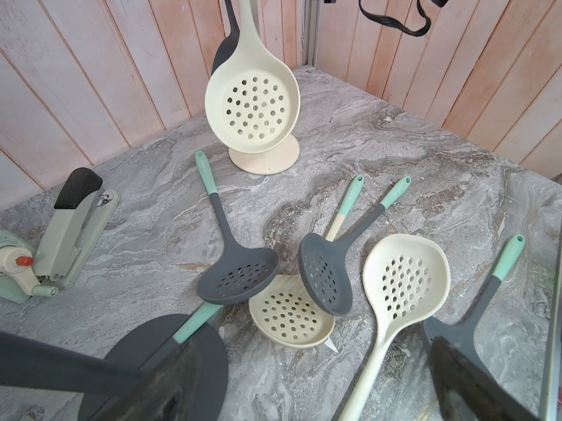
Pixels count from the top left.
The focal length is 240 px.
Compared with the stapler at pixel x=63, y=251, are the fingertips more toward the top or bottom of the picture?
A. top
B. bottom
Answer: B.
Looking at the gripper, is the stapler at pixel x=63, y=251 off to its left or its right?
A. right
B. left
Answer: B.
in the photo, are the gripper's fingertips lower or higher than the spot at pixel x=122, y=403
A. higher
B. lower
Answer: A.
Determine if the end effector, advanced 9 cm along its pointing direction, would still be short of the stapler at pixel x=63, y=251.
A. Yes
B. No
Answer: A.
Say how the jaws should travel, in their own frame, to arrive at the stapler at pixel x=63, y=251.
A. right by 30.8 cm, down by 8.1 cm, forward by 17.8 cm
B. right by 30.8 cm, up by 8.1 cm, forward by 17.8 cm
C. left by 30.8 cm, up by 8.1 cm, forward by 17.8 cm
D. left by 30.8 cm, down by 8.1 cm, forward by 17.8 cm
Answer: D.
